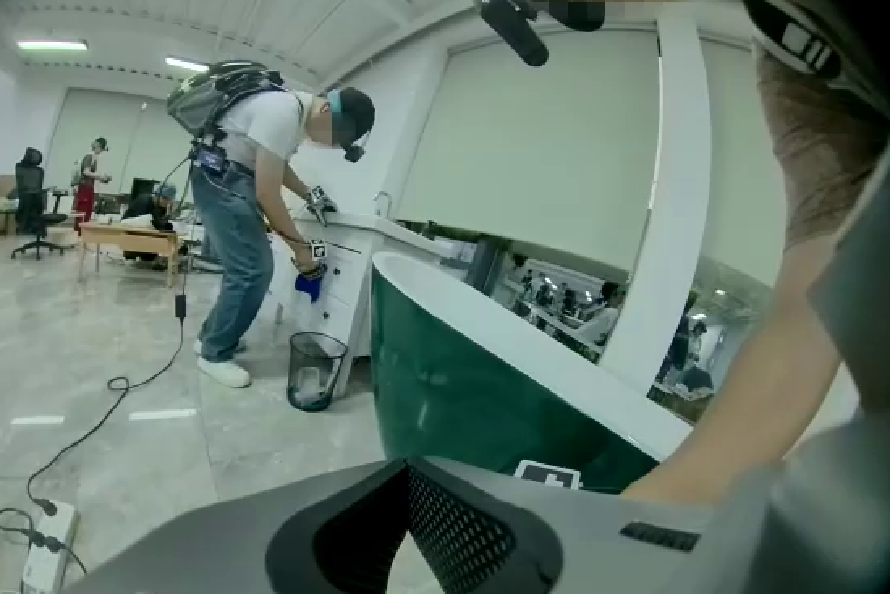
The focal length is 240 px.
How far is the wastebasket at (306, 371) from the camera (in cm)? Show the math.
True span ≈ 21.0 cm
Endpoints: (288, 370), (339, 374)
Apparent span = √((339 - 288)² + (374 - 370)²) = 51 px
Distance from the camera = focal length × true span / apparent span = 240 × 21.0 / 51 = 98.8 cm
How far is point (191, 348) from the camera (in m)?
1.00
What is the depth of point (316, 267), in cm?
108.3
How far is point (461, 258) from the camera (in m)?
1.60
